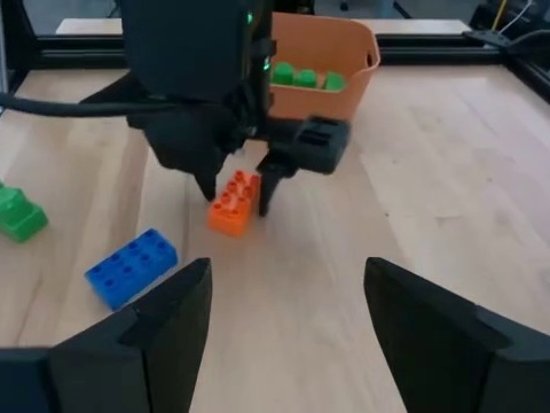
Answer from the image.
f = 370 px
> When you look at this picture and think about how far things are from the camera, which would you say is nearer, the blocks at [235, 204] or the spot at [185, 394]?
Closer: the spot at [185, 394]
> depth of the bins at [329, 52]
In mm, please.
517 mm, roughly.
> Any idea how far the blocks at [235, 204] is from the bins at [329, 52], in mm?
Roughly 305 mm in a straight line.
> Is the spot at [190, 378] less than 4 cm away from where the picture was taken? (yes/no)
No
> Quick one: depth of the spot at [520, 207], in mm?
Depth: 385 mm.
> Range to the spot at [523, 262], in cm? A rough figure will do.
I'd say 34 cm.
